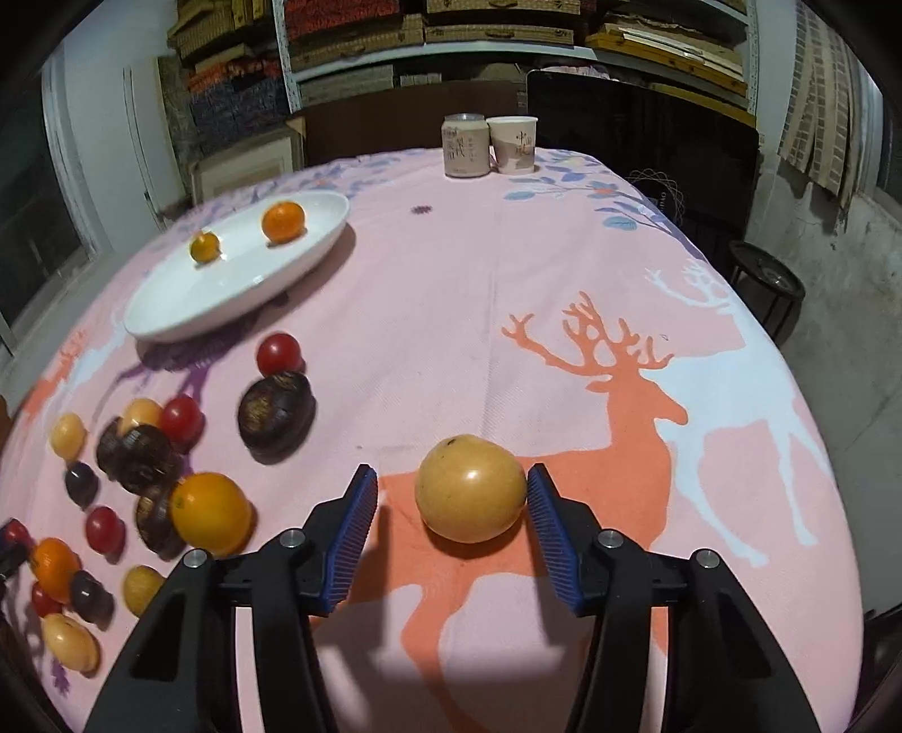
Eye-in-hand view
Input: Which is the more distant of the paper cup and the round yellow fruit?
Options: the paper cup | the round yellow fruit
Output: the paper cup
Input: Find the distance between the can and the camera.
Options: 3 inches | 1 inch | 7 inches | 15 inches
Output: 15 inches
